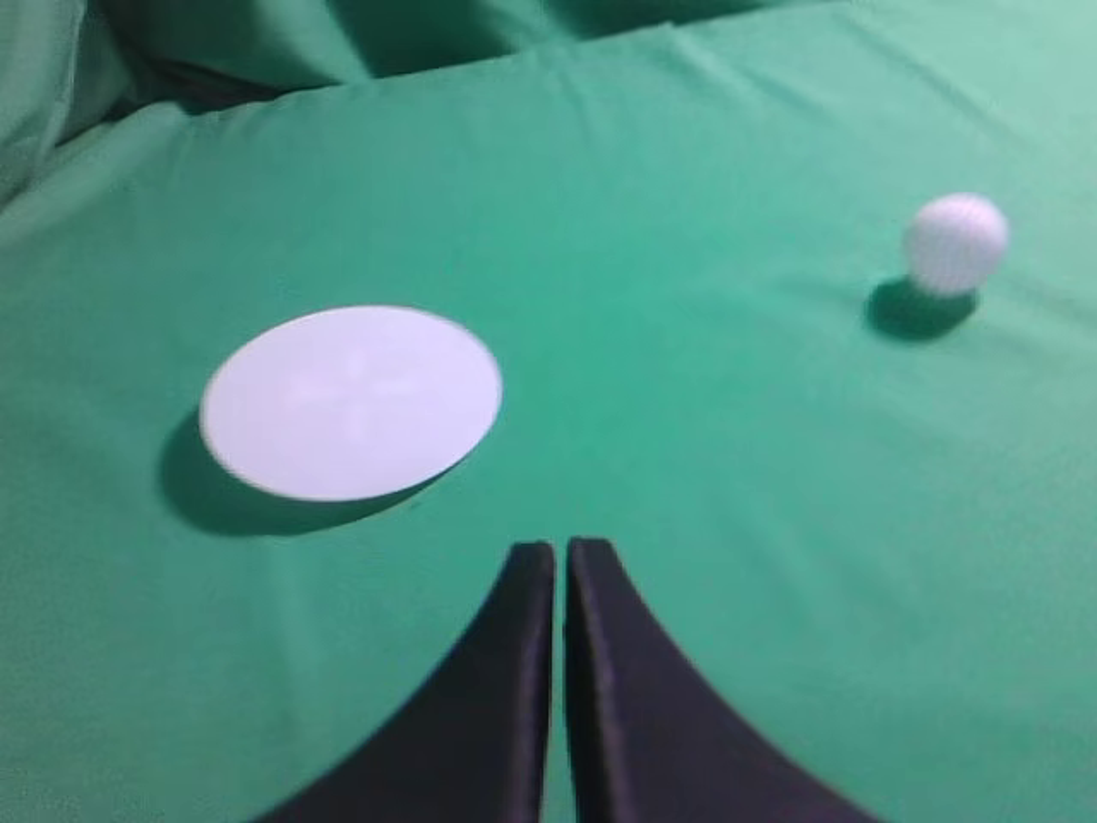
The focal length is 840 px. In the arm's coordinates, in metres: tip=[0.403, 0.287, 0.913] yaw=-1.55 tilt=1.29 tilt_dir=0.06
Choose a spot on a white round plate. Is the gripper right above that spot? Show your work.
White round plate: pixel (348, 403)
Going straight down, the gripper lands: below the image
Offset right in the image ≈ -0.099 m
Offset up in the image ≈ 0.193 m
Image right, in the arm's axes = (cos(yaw), sin(yaw)) = (cos(-1.55), sin(-1.55)) = (0.021, -1.000)
Image up, in the arm's axes = (-sin(yaw), cos(yaw)) = (1.000, 0.021)
Move = offset right · image right + offset up · image up = -0.099 · (0.021, -1.000) + 0.193 · (1.000, 0.021) = (0.191, 0.103) m
Target = tip + move = (0.403, 0.287) + (0.191, 0.103) = (0.594, 0.390) m
Distance to move = √(0.191² + 0.103²) = 0.217 m
Lined up (within 0.02 m)? 0.217 ≥ 0.02, so no
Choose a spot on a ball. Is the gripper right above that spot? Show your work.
Ball: pixel (957, 239)
Going straight down, the gripper lands: below the image
Offset right in the image ≈ 0.153 m
Offset up in the image ≈ 0.236 m
Image right, in the arm's axes = (cos(yaw), sin(yaw)) = (cos(-1.55), sin(-1.55)) = (0.021, -1.000)
Image up, in the arm's axes = (-sin(yaw), cos(yaw)) = (1.000, 0.021)
Move = offset right · image right + offset up · image up = 0.153 · (0.021, -1.000) + 0.236 · (1.000, 0.021) = (0.239, -0.148) m
Target = tip + move = (0.403, 0.287) + (0.239, -0.148) = (0.642, 0.139) m
Distance to move = √(0.239² + (-0.148)²) = 0.281 m
Lined up (within 0.02 m)? 0.281 ≥ 0.02, so no
